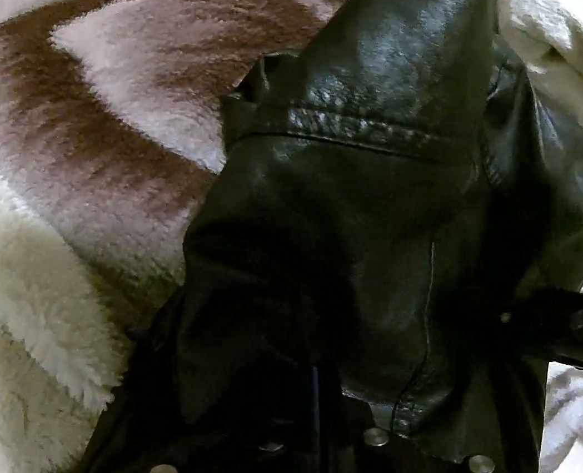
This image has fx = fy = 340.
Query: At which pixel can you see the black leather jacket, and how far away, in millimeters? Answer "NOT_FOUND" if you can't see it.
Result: (374, 215), 89 mm
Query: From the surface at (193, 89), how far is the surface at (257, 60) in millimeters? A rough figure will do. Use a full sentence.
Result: The surface at (193, 89) and the surface at (257, 60) are 28 mm apart.
